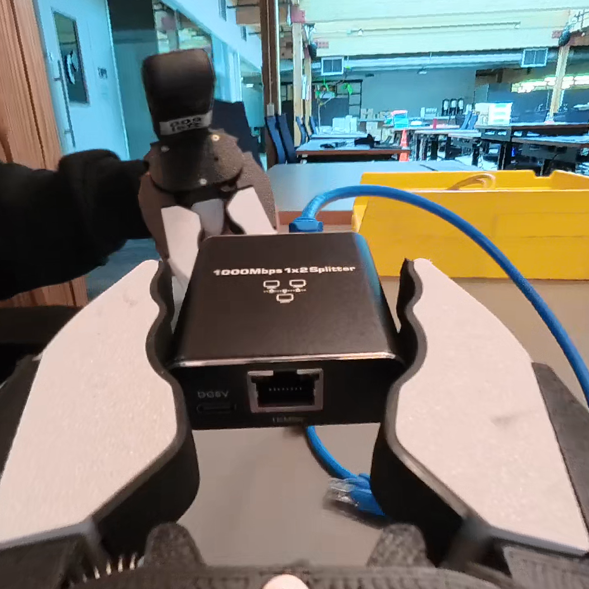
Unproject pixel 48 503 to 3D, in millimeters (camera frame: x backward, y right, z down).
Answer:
(-63, -35, 30)

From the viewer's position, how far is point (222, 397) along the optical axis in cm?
9.5

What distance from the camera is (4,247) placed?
411 millimetres

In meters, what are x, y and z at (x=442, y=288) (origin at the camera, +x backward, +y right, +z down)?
(-0.113, 0.037, -0.001)

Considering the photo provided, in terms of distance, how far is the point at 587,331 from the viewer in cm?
39.5

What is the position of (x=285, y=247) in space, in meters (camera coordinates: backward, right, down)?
(-0.121, -0.003, -0.013)

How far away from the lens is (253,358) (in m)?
0.092

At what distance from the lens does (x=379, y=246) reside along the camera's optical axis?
51.9 centimetres

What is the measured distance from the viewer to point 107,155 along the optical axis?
421mm

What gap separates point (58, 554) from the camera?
0.190 feet

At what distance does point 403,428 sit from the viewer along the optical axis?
0.076 m

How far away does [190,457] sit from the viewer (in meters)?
0.076

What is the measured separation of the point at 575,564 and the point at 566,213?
0.504 m
